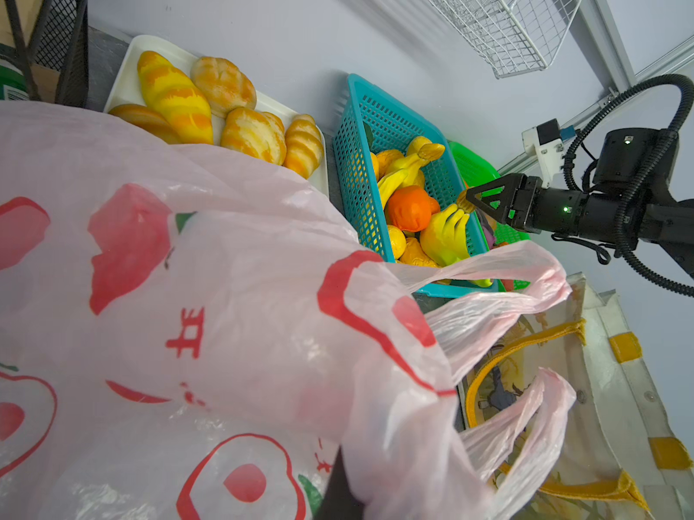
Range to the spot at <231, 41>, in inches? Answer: Around 16.5 inches.
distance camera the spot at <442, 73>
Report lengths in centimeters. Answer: Approximately 52.1 centimeters.
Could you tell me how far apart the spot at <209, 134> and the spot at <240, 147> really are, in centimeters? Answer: Roughly 3.7 centimeters.
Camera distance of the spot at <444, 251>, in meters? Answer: The camera is 0.465 meters from the spot at <444, 251>.
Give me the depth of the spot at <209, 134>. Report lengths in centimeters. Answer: Estimated at 35.4 centimeters.
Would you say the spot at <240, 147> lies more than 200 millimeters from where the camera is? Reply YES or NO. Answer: YES
